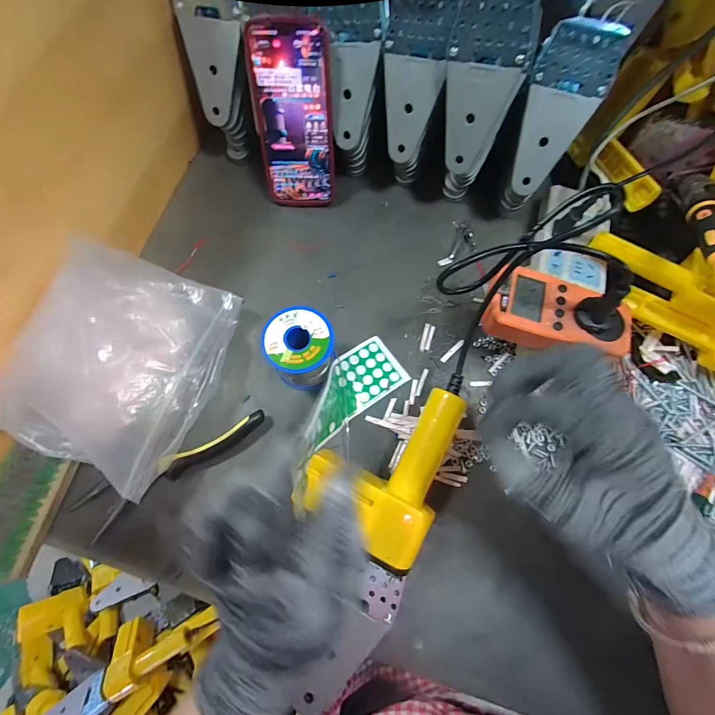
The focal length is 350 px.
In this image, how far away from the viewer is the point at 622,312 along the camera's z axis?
324mm

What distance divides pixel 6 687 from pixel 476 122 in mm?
1620

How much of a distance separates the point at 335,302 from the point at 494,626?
1.138 ft

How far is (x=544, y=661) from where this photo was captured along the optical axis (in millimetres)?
294

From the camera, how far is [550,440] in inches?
7.10

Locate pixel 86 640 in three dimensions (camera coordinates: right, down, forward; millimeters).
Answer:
(-565, 590, 724)

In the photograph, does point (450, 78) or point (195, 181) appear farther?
point (195, 181)

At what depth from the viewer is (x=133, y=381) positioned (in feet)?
0.99

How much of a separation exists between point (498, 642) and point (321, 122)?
53.9 cm

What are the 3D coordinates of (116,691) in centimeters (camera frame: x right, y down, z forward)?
(-43.4, 60.1, 62.4)

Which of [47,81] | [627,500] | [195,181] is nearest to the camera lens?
[627,500]

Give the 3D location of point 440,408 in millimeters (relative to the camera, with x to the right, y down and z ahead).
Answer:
(71, 44, 298)

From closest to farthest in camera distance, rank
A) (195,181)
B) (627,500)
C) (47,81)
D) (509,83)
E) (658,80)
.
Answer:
(627,500) < (47,81) < (509,83) < (658,80) < (195,181)

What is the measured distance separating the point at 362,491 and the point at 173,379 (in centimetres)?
19.1

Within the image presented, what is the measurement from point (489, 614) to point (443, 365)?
231 millimetres

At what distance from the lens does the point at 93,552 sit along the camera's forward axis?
308mm

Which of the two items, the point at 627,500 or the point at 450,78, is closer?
the point at 627,500

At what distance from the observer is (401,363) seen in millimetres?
379

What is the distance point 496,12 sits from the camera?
0.30 m

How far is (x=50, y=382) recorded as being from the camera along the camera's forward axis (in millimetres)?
291

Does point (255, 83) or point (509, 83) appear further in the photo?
point (255, 83)

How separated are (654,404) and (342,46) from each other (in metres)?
0.48

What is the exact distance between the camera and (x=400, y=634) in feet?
0.95
